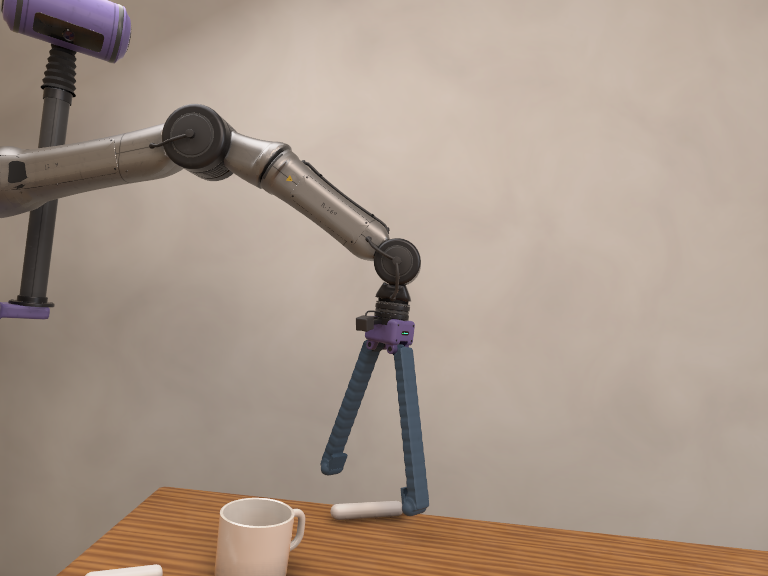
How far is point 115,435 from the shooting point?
172.8 centimetres

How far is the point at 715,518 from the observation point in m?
1.74

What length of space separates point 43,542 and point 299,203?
4.977ft

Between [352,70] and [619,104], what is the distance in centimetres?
87.3

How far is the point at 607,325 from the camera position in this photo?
68.84 inches

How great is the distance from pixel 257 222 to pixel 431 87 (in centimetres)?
71.1

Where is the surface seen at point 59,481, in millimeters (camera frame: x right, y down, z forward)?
(-1028, 613, 1723)

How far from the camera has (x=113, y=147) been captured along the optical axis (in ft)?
3.30

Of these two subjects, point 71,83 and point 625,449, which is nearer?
point 71,83

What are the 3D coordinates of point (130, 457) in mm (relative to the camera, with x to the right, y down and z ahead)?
(-805, 538, 1726)

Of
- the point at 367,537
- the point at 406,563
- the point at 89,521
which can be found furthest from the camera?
the point at 89,521

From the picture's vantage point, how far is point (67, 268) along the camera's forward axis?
173.8 centimetres

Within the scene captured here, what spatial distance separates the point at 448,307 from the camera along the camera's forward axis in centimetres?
174.5

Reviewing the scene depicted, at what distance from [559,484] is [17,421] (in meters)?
1.74

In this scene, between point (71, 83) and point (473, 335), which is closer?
point (71, 83)

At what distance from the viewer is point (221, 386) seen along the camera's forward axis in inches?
68.26

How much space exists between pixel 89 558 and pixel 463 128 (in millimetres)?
1501

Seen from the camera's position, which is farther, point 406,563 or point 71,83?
point 71,83

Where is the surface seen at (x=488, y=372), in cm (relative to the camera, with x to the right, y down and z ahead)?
(33.5, 27.1, 174.2)

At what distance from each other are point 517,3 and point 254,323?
1342 millimetres

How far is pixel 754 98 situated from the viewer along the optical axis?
1769 mm

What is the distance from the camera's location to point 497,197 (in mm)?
1755

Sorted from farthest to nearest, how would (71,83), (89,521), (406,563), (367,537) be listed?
1. (89,521)
2. (71,83)
3. (367,537)
4. (406,563)
